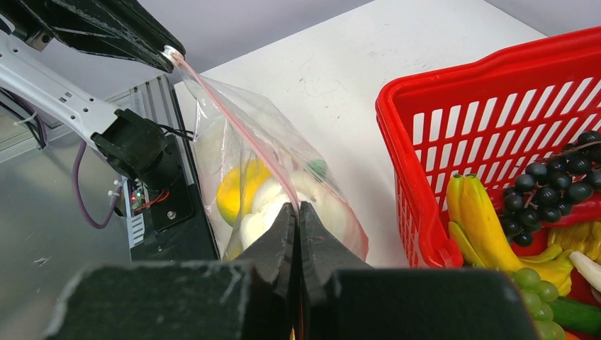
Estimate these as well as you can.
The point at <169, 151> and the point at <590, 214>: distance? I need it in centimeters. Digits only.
61.1
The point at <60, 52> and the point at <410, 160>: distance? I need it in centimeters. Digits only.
75.1
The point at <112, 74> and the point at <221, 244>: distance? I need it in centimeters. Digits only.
51.6
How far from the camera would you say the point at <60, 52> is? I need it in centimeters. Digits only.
63.1
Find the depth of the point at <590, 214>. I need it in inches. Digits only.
12.2
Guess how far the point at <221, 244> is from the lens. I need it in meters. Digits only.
0.461
